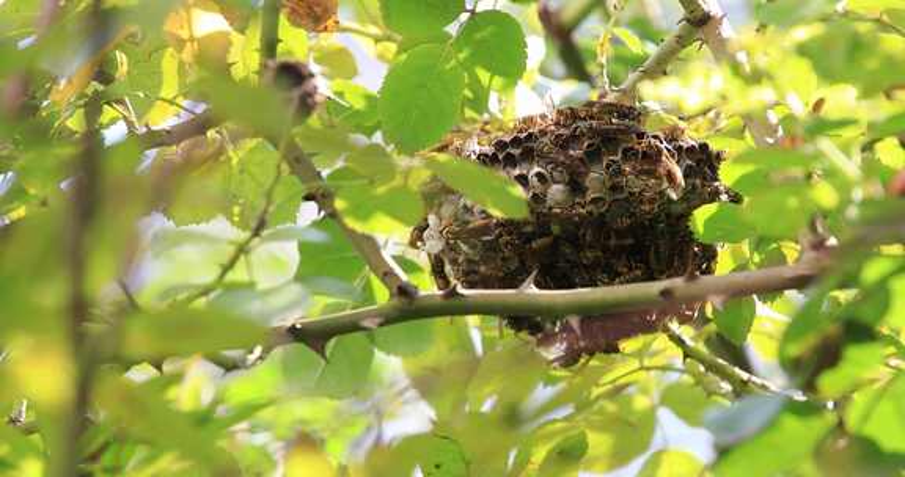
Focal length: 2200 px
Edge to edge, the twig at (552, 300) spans 0.008 meters.
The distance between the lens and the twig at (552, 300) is 0.772 meters.
